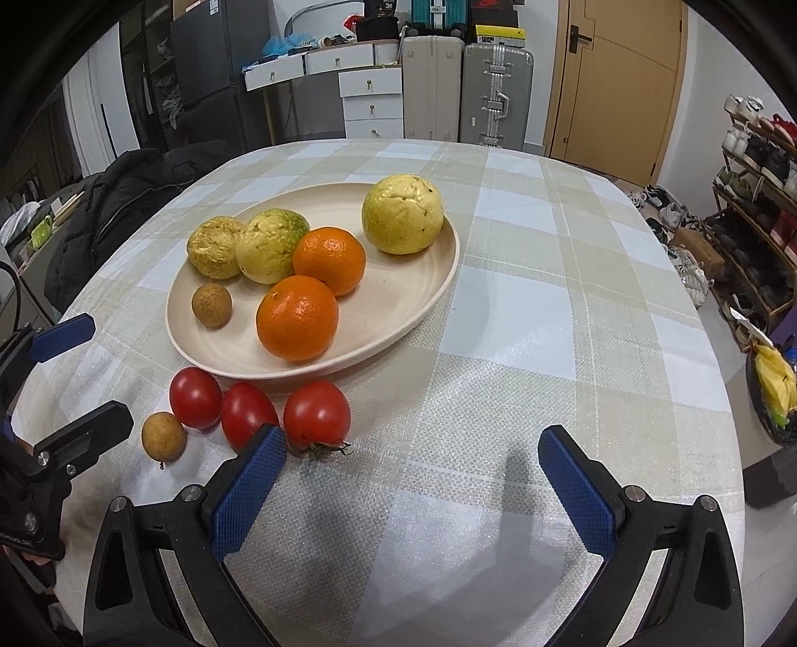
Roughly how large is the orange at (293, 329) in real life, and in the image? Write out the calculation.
True size ≈ 4.1 cm
Edge pixels: (283, 359), (311, 277)
Apparent size = √((311 - 283)² + (359 - 277)²) = 87 px
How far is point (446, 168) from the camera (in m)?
0.322
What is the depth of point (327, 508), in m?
0.109
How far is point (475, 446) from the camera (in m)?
0.127
